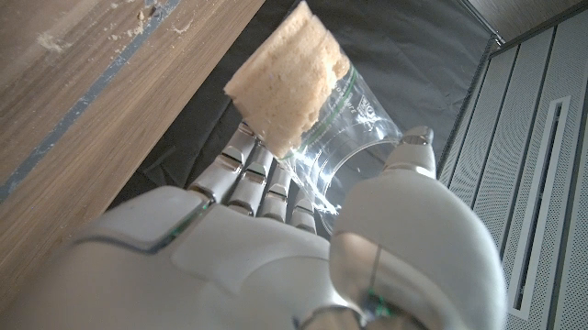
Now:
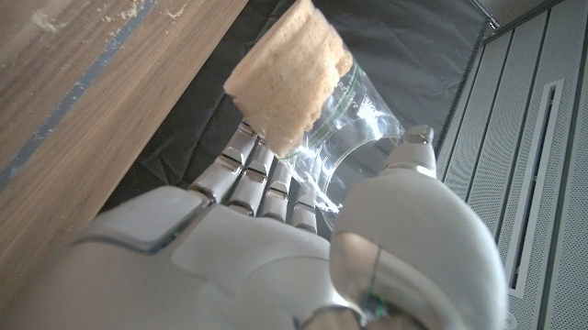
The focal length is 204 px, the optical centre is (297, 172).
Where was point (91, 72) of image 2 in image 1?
[95, 88]
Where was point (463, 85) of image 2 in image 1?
[468, 101]
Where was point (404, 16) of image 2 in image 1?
[409, 31]
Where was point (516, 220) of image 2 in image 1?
[521, 238]
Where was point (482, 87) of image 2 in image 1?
[487, 101]
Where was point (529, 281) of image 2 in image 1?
[535, 303]
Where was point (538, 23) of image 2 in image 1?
[545, 38]
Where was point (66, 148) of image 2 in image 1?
[67, 161]
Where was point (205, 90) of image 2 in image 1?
[209, 100]
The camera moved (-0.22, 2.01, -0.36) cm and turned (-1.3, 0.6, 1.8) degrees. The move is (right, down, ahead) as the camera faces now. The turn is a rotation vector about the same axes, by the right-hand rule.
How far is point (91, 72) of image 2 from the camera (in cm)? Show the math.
Same point in image 1: (95, 88)
Lens distortion: small, but non-square pixels can throw off triangulation
Depth by eye ≈ 26.5 cm
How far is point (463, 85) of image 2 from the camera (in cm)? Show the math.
Same point in image 1: (468, 101)
Lens distortion: small, but non-square pixels can throw off triangulation
Depth by eye ≈ 86.6 cm
